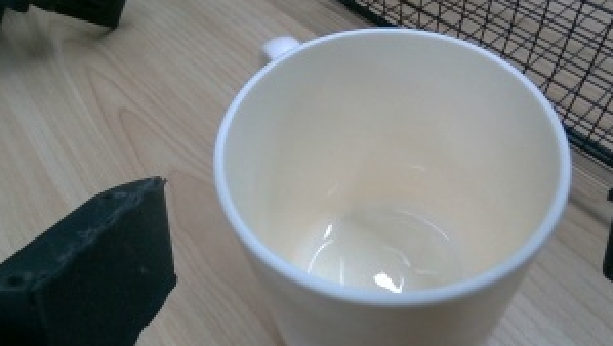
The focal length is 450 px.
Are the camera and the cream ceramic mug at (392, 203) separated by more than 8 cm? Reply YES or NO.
YES
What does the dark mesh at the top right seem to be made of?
It seems to be made of metal wire.
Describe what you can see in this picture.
A pale mug stands on a light wood-grain surface, with a black wire mesh behind it and dark gripper parts at the edges of the view.
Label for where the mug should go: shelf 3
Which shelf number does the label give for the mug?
Shelf 3.
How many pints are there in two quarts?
There are four pints in two quarts.
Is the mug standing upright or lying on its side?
The mug is standing upright.
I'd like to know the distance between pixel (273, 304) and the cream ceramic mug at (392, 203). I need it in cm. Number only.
8.4
